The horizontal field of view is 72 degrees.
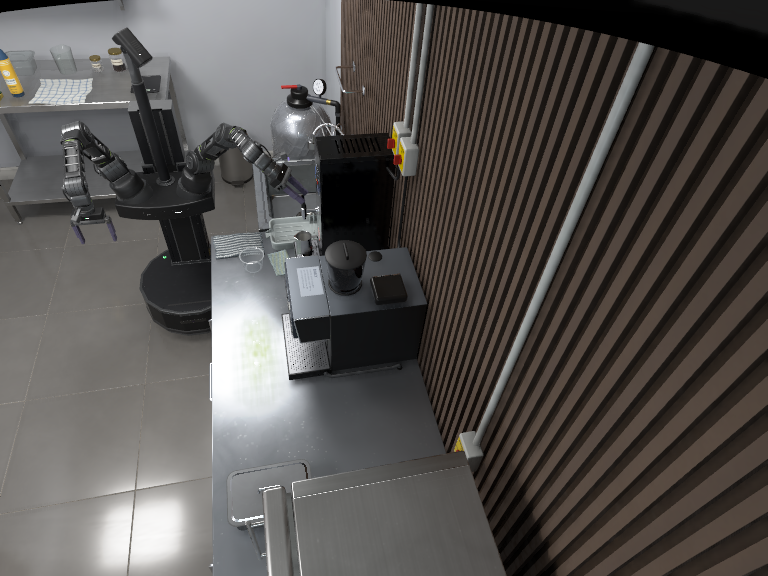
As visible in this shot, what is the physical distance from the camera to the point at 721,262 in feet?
2.058

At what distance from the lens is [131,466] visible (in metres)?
2.619

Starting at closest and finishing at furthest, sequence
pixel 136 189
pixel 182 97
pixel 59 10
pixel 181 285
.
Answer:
pixel 136 189
pixel 181 285
pixel 59 10
pixel 182 97

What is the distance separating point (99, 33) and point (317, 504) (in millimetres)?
3585

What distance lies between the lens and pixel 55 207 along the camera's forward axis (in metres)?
3.860

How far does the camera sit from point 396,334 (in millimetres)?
1965

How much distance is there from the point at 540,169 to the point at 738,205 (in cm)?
45.0

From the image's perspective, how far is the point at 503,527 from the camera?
55.89 inches

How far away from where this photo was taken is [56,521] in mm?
2424

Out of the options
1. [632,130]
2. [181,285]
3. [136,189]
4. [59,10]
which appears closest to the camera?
[632,130]

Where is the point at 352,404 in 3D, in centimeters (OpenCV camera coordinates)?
(-11.8, 43.6, 197.8)

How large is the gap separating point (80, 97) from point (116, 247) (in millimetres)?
974

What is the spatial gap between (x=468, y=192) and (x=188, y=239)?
2.185 metres

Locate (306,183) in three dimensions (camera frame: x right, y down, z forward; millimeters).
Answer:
(-452, -609, 3082)

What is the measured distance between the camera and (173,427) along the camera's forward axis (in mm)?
2772

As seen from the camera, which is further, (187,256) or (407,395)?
(187,256)

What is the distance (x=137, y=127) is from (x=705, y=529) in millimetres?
2679

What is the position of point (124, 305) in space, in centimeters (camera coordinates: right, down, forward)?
(-161.6, 10.9, 329.4)

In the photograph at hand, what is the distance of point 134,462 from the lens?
2.633 m

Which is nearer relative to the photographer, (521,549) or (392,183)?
(521,549)

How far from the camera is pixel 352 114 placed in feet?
9.776

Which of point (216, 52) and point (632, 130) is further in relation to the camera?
point (216, 52)

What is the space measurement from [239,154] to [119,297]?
138.4cm
